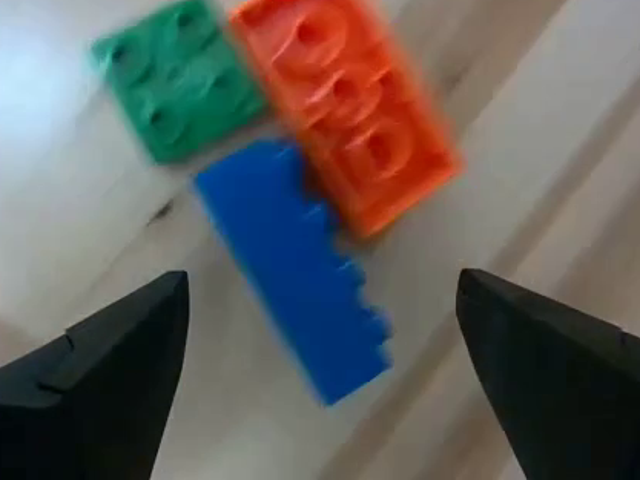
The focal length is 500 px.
For the green brick at (177, 75), the width is 3cm.
In real life, the blue block at (277, 226) is about 6cm long.
The real-world width of the blue block at (277, 226) is close to 2cm.
Looking through the camera, the orange block at (355, 111) is about 12cm away.
